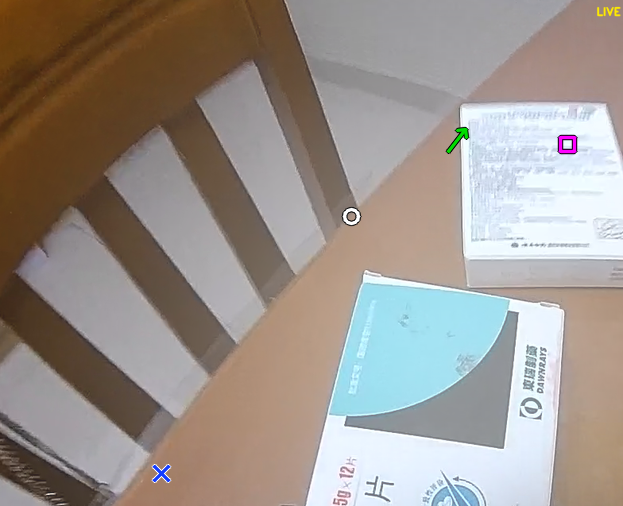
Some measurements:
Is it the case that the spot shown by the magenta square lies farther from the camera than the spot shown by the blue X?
yes
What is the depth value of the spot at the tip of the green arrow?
around 26.8cm
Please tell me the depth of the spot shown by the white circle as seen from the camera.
around 27.7cm
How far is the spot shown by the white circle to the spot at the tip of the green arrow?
around 6.7cm
